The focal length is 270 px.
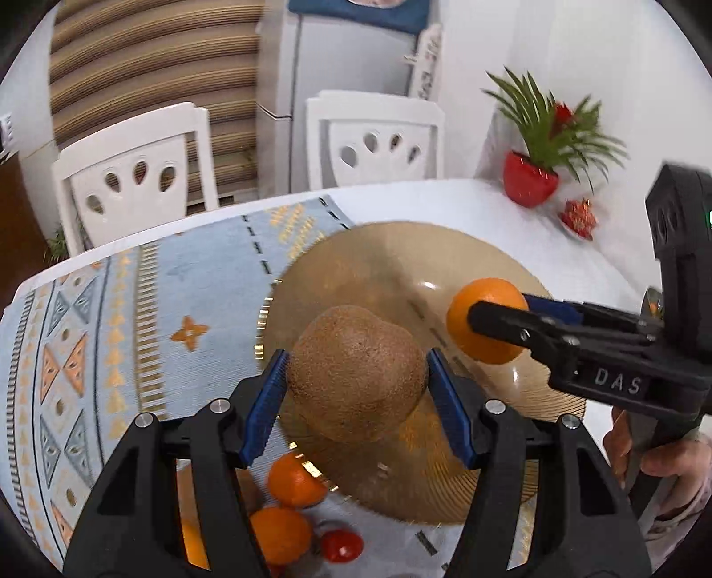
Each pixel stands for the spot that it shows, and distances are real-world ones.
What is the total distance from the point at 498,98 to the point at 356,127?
339 mm

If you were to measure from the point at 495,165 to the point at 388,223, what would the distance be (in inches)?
22.98

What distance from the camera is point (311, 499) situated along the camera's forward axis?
134mm

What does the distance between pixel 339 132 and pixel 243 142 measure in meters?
1.168

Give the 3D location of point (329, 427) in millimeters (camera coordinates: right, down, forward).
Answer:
(-10, 52, 92)

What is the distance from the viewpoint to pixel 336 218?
15.85 inches

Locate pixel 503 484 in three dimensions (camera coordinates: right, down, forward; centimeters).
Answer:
(3.4, 4.6, 4.4)

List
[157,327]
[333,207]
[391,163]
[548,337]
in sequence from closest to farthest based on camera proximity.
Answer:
[548,337] → [157,327] → [333,207] → [391,163]

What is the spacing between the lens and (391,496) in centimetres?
13.2

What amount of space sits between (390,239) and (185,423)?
25.0cm

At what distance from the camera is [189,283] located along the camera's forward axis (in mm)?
280

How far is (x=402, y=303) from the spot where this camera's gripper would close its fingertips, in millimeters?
170

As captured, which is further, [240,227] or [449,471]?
[240,227]

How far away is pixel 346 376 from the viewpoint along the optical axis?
0.092 metres

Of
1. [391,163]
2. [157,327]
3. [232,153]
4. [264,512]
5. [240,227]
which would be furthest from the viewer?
[232,153]

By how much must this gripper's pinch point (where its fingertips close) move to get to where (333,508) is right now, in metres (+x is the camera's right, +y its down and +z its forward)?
(-0.016, 0.128, 0.021)

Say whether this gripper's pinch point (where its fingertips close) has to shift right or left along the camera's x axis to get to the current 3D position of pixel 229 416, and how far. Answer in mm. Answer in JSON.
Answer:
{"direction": "left", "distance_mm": 37}

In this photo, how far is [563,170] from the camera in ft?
1.810

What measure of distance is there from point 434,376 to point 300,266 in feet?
0.500

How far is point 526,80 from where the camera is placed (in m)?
0.455

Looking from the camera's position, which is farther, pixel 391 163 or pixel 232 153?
pixel 232 153

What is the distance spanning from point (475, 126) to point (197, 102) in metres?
1.380

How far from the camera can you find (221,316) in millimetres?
258

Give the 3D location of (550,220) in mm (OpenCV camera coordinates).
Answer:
(507, -169, 570)

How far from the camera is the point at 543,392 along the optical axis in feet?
0.638

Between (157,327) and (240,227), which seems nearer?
(157,327)

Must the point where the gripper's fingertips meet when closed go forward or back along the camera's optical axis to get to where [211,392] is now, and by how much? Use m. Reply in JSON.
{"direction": "forward", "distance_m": 0.070}
